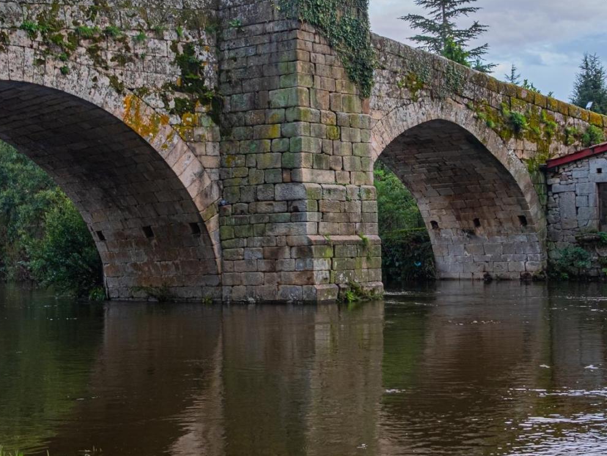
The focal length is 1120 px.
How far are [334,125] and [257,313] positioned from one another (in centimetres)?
321

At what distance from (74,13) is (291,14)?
277 centimetres

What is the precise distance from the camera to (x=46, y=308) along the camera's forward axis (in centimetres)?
1592

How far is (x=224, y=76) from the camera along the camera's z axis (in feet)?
49.2

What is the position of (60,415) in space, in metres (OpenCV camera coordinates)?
(-1.30, 1.00, 6.08)

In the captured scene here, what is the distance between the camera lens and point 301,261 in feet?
47.6

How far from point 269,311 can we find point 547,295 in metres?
5.35

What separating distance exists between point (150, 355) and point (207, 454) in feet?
13.4

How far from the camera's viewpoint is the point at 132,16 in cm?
1418

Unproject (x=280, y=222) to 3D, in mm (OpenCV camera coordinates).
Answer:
(-302, -72, 14655)

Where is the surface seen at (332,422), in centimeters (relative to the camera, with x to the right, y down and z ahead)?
(15, 99, 572)

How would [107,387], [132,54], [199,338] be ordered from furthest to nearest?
1. [132,54]
2. [199,338]
3. [107,387]

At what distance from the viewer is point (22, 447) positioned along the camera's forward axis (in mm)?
5166

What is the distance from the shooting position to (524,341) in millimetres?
9587

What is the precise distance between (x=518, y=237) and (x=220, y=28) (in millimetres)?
10132

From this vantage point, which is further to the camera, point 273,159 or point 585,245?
point 585,245

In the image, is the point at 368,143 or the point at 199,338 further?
the point at 368,143

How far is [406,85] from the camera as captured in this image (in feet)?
59.3

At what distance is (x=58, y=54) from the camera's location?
43.6 ft

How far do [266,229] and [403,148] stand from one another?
24.5 ft

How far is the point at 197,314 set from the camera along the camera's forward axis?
13282 mm

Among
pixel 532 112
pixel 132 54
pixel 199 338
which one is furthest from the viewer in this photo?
pixel 532 112

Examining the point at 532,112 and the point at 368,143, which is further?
the point at 532,112
